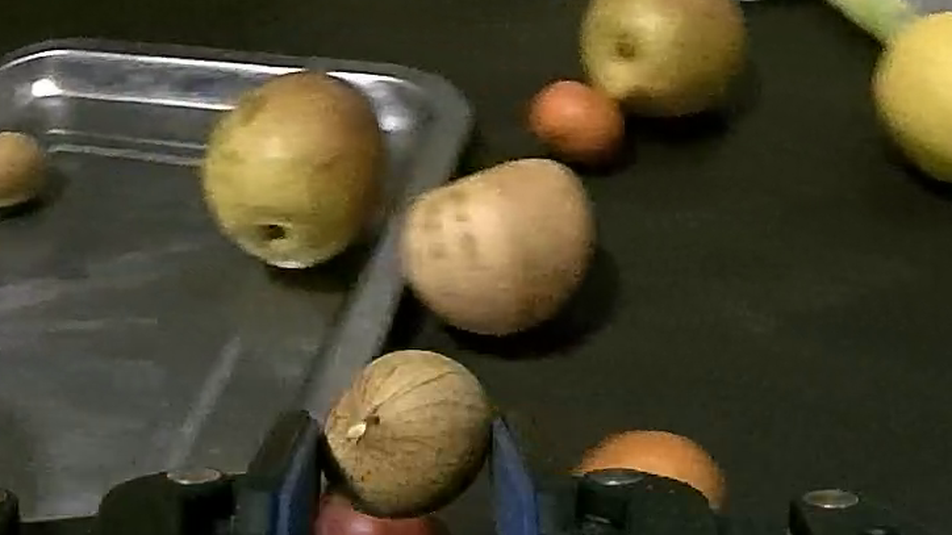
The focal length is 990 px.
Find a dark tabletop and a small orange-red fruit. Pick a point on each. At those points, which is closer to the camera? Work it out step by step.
Dark tabletop: pixel (855, 347), depth ~ 25.4 cm
Small orange-red fruit: pixel (579, 124), depth ~ 30.9 cm
Compare the depths: 25.4 < 30.9
Closer: dark tabletop
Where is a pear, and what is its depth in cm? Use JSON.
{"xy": [664, 38], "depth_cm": 30.7}
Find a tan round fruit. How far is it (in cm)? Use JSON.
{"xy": [408, 433], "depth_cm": 14.4}
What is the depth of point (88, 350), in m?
0.275
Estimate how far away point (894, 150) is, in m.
0.321
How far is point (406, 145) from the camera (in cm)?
33.1
